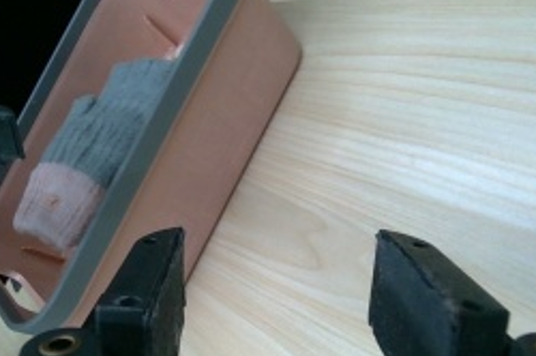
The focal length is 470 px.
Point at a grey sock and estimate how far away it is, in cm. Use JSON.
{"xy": [101, 134], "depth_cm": 32.8}
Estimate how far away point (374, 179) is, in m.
0.26
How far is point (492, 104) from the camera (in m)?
0.23
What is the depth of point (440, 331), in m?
0.07
